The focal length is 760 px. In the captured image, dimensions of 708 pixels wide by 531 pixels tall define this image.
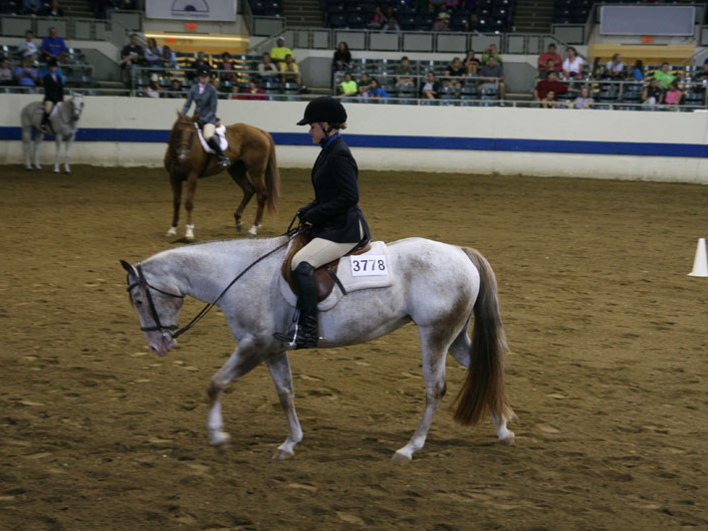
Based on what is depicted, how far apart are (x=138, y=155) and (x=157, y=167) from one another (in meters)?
0.67

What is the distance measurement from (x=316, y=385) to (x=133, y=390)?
155 cm

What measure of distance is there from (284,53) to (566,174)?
33.7 ft

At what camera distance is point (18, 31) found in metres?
25.6

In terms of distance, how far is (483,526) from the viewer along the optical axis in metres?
4.28

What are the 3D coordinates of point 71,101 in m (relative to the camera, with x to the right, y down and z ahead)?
(-7.43, -4.31, 19.78)

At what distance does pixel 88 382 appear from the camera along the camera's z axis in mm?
6448

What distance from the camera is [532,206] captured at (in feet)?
55.3

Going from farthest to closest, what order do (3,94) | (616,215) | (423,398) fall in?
1. (3,94)
2. (616,215)
3. (423,398)

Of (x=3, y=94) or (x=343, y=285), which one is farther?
(x=3, y=94)

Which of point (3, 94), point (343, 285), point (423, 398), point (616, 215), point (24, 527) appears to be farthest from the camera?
point (3, 94)

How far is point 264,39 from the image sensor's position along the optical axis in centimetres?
2832

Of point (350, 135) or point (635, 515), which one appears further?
point (350, 135)

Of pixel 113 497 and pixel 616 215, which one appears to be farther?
pixel 616 215

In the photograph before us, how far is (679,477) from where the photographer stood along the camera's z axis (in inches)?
194

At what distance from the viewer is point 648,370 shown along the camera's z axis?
7.11m

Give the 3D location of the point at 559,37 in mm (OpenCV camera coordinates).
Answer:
(7919, -8804, 29294)

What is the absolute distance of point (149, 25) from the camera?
93.4ft

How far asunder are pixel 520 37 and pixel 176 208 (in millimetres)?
19198

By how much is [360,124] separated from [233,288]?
695 inches

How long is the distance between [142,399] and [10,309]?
3217mm

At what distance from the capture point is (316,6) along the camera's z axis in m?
31.7

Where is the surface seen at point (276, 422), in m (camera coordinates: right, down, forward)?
(-0.60, 1.22, 5.84)
